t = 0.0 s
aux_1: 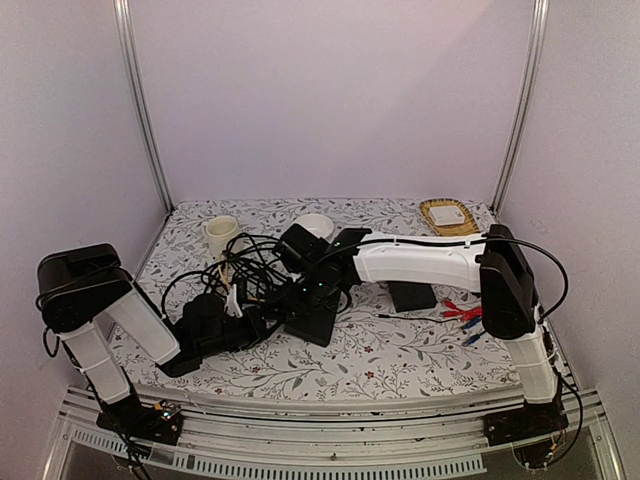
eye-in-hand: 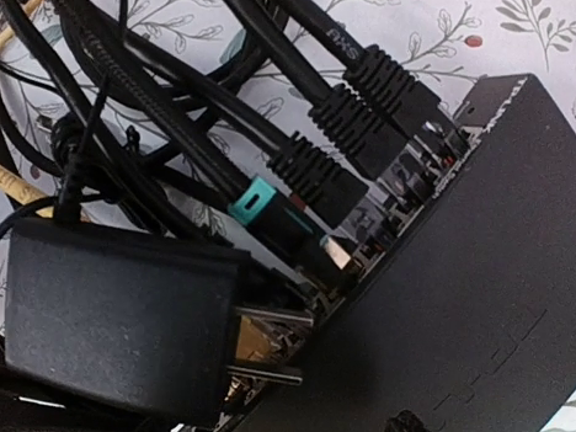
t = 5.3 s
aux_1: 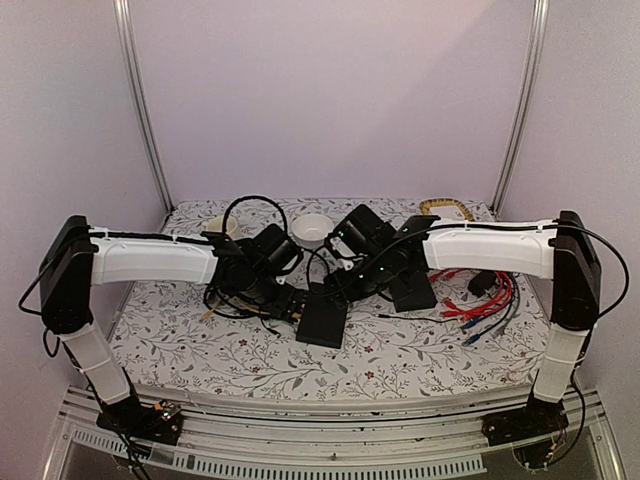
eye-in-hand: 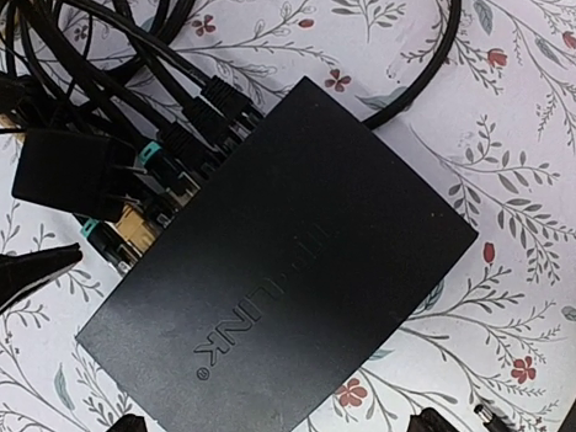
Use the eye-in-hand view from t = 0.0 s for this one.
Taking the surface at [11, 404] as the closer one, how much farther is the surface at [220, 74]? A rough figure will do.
Looks like 8 centimetres.
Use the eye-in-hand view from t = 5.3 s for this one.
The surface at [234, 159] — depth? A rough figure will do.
Close to 17 centimetres.
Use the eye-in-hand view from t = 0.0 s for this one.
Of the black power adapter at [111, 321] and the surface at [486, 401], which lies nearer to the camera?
the black power adapter at [111, 321]
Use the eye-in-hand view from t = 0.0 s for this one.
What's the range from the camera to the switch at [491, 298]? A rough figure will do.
Roughly 9 centimetres.
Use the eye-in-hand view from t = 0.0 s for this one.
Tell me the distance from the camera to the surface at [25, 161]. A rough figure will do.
Somewhere near 18 centimetres.
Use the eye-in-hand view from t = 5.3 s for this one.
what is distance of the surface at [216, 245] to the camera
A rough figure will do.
Close to 17 centimetres.
